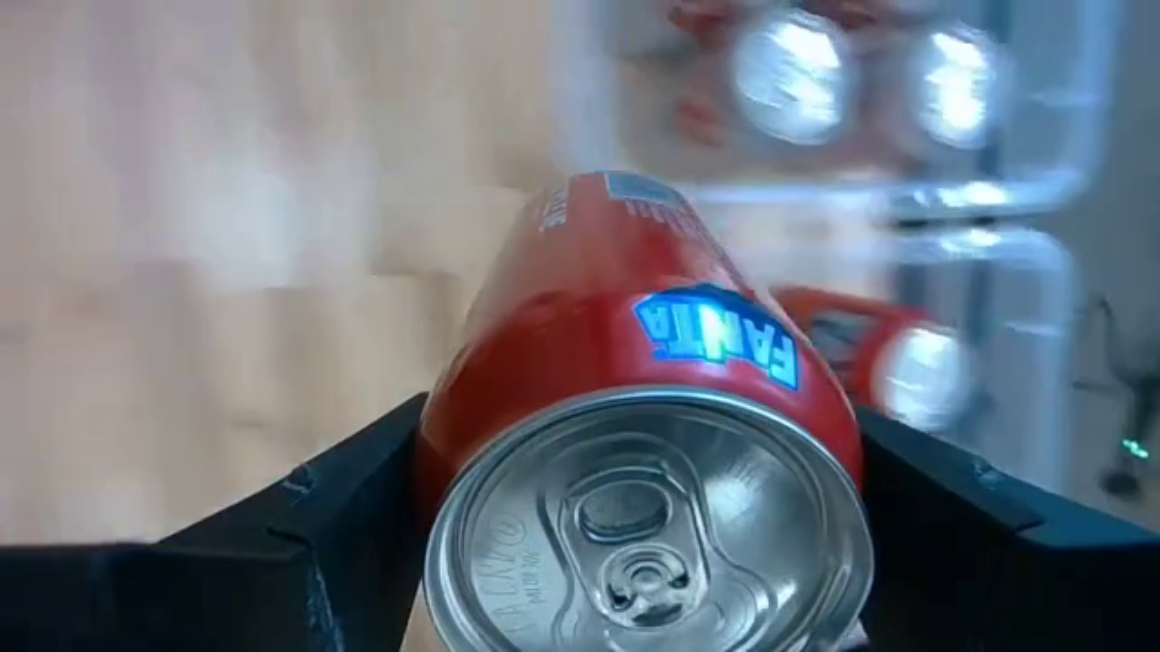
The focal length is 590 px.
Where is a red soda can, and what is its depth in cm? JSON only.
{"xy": [638, 428], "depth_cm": 7.5}
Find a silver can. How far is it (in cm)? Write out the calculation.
Pixel: (649, 524)
Endpoints: (437, 519), (863, 519)
Span in the image = 863 - 437 = 426 px
True span ≈ 5.6 cm
Distance = focal length · true span / span in the image = 590 · 5.6 / 426 = 7.8 cm
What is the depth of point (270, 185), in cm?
31.0
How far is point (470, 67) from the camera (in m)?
0.328
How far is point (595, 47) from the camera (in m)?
0.344
